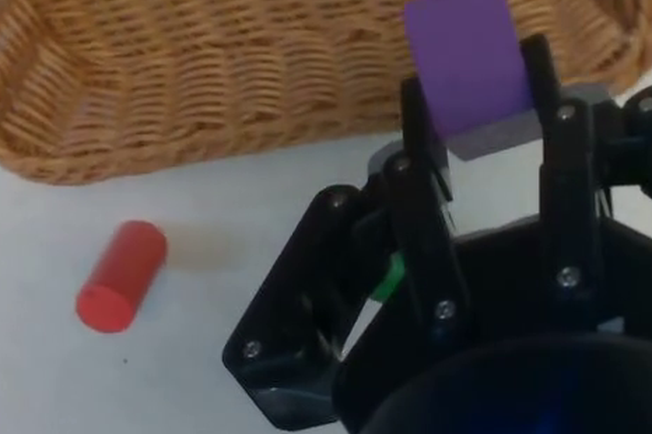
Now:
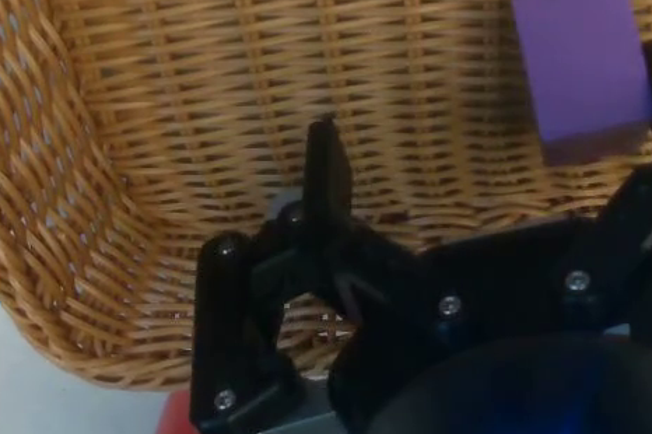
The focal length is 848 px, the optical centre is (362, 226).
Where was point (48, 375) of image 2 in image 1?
[16, 216]
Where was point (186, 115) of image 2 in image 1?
out of view
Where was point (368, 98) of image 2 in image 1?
out of view
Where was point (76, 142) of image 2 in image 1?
out of view
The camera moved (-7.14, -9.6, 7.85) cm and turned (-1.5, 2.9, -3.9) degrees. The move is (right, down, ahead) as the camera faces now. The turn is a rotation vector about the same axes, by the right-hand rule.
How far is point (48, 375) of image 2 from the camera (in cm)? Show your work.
Same point in image 1: (16, 216)
Lens distortion: small
Corrected for the turn = (16, 216) rotated by (1.5, -2.9, 3.9) degrees = (-33, 168)
Shift in y = 168 - 375 = -207 px
Pixels from centre = 168 - 226 = -58 px
Depth = (focal length * move down - pixels from centre * move ahead) / shift = (848 * (-9.6) - (-58) * 7.85) / (-207) = (-8140.8 - (-455.3)) / (-207) = -7685.5 / (-207) = 37.1 cm
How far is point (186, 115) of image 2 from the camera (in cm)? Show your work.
Same point in image 1: out of view, so can't triangulate
Estimated depth: about 29.0 cm
